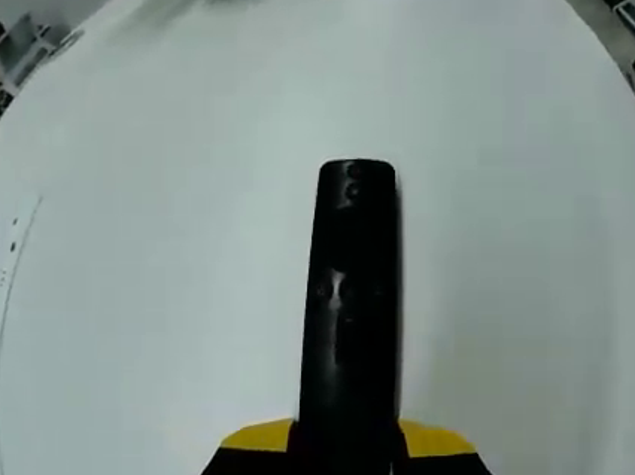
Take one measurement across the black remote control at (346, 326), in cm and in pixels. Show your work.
True span ≈ 3.7 cm
Edges: (305, 323), (398, 332)
Span in the image = √((398 − 305)² + (332 − 323)²) = 93 px
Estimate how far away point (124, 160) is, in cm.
18.4
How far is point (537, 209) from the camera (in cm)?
15.4
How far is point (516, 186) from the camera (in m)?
0.16
